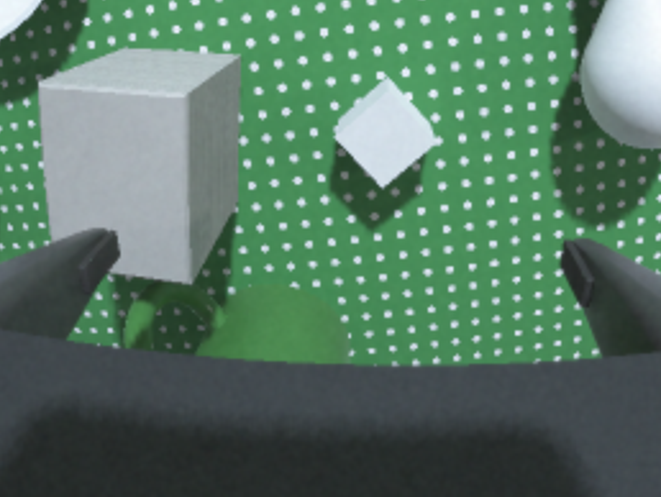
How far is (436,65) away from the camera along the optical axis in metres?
0.231

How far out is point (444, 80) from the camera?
23.4cm

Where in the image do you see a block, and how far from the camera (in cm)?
(144, 154), 17.8 cm

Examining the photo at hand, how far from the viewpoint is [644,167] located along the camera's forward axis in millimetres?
244

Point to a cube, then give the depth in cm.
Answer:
(385, 131), 21.8 cm

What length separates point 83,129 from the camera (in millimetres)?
176

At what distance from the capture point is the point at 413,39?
0.227 metres

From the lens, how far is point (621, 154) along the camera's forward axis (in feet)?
0.794

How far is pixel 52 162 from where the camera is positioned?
18.1 centimetres

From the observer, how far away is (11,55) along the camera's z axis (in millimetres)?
242

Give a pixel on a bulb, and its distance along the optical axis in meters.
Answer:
(646, 49), 0.177 meters
